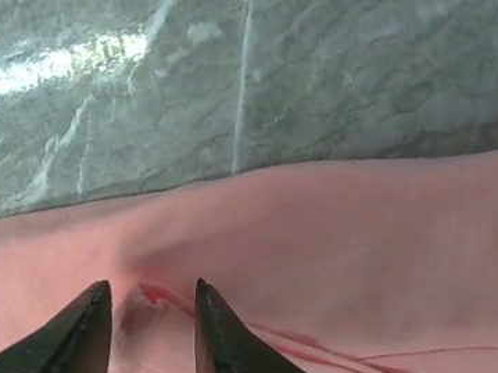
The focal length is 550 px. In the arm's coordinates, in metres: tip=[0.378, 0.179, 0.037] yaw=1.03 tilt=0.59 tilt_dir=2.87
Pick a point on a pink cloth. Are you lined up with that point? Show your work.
Pink cloth: pixel (451, 271)
Where the gripper would land: (159, 281)
Offset right in the image: about 0.079 m
Offset up in the image: about 0.009 m
Image right, in the arm's axes = (cos(yaw), sin(yaw)) = (cos(1.03), sin(1.03)) = (0.515, 0.857)
Image up, in the arm's axes = (-sin(yaw), cos(yaw)) = (-0.857, 0.515)
Move = offset right * image right + offset up * image up = 0.079 * (0.515, 0.857) + 0.009 * (-0.857, 0.515) = (0.033, 0.072) m
New position = tip + move = (0.378, 0.179) + (0.033, 0.072) = (0.411, 0.251) m
Distance to move = sqrt(0.033^2 + 0.072^2) = 0.079 m
Lined up (within 0.02 m)? 0.079 >= 0.02, so no
